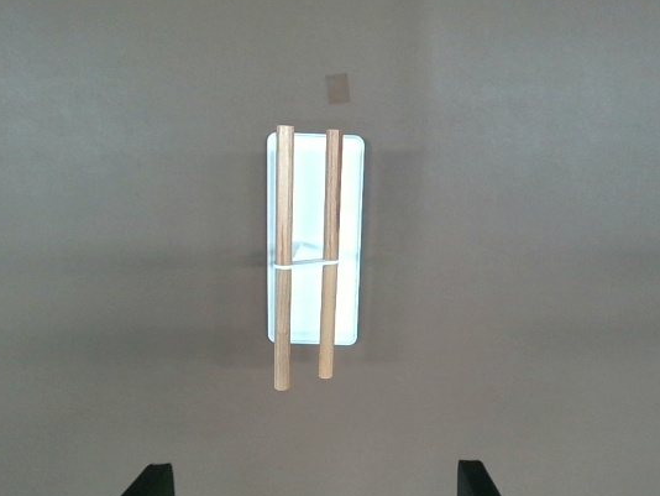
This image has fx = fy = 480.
What's the move from fingertips to the rack at [309, 249], per gripper axis in millimeters?
Answer:
Go 33 mm left, 75 mm up and 364 mm forward.
